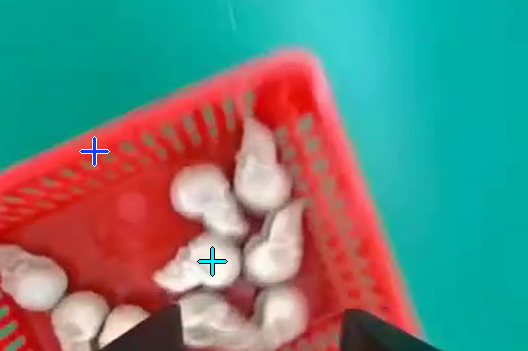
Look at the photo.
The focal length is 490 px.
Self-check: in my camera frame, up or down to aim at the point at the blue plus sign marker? Up
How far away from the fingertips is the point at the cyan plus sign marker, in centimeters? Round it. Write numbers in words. Six centimetres
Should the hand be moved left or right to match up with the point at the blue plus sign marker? Left
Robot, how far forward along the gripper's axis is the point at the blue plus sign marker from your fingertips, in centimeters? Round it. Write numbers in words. Four centimetres
